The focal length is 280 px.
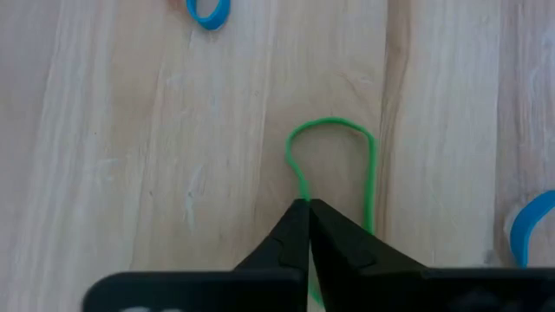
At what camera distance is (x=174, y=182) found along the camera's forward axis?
0.11 m

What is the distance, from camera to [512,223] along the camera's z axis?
10.2 centimetres

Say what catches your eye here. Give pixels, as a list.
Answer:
- green rubber band (334, 169)

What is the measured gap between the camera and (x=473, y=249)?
10.2 cm

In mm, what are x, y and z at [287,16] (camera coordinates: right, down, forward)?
(3, -54, 107)

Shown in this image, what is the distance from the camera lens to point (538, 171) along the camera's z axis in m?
0.10

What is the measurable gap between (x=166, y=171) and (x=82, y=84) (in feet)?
0.15

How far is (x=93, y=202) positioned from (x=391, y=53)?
0.415 feet

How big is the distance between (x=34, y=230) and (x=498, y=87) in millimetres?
184

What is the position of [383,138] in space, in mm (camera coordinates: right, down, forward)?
(39, -8, 104)

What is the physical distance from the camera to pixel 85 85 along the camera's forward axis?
0.353ft

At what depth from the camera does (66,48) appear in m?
0.11

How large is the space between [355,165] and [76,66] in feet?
0.37

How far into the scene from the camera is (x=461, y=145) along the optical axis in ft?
0.34

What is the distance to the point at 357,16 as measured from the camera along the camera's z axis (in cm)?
10.6
